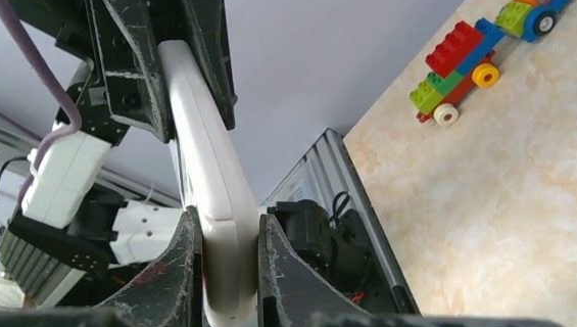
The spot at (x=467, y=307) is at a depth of 46.3 centimetres.
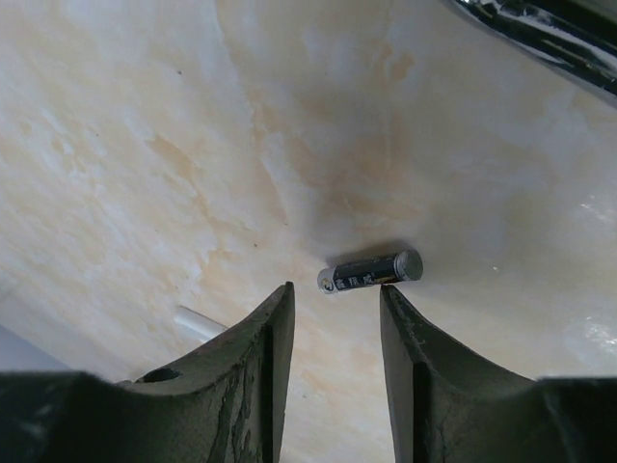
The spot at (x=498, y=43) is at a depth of 8.0 centimetres.
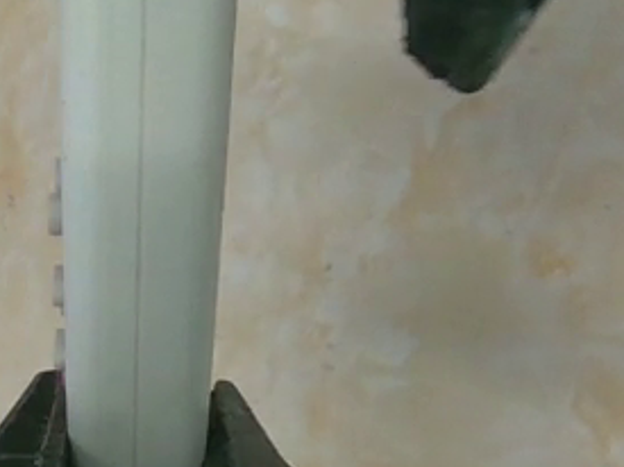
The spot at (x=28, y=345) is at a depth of 39.6 centimetres.
